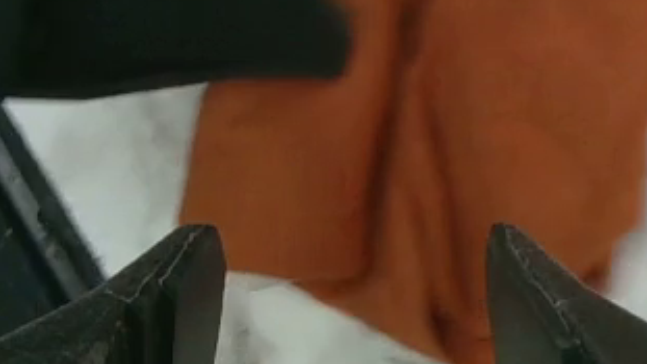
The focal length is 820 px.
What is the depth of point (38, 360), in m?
0.08
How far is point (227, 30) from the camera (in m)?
0.17
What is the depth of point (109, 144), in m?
0.26
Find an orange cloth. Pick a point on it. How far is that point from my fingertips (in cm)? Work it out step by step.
Where the fingertips would meet: at (353, 246), depth ~ 14.9 cm
Orange cloth: at (496, 96), depth ~ 20.1 cm
Ahead = object depth - fingertip depth = 20.1 - 14.9 = 5.2 cm
Right of the fingertips ~ 3.3 cm
Down from the fingertips ~ -3.0 cm
Distance = sqrt(ahead**2 + right**2 + down**2) = sqrt(5.2**2 + 3.3**2 + (-3.0)**2) = 6.9 cm
